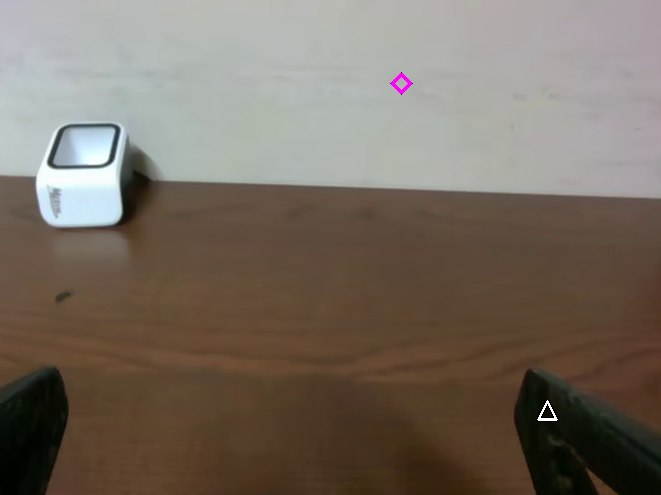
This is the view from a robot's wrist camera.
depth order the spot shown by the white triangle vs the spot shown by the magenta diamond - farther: the spot shown by the magenta diamond
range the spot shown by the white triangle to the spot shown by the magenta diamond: 52.1 cm
